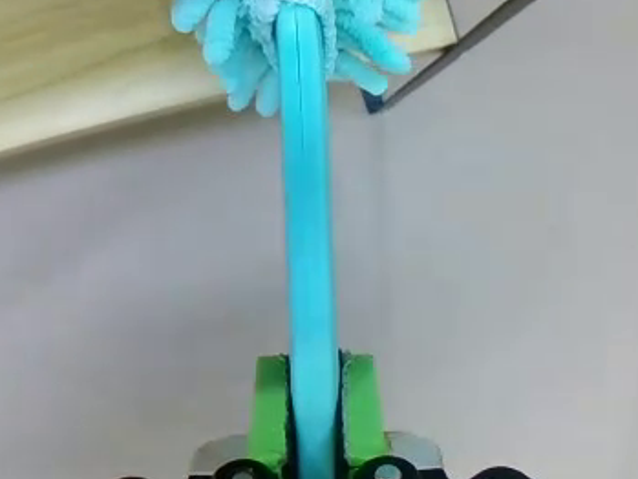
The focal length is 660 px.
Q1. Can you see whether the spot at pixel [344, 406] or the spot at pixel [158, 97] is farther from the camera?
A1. The spot at pixel [158, 97], by depth.

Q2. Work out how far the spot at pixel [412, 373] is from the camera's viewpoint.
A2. I'd estimate 0.422 m.

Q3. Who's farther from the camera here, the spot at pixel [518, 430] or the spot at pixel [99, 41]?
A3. The spot at pixel [518, 430] lies farther out.

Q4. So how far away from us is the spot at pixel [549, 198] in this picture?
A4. It's roughly 0.433 m from the lens.

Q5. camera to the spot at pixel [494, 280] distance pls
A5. 0.428 m from the camera.

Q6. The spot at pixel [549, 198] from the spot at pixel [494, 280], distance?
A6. Looks like 0.068 m.

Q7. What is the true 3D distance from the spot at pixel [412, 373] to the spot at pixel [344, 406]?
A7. Roughly 0.306 m in a straight line.

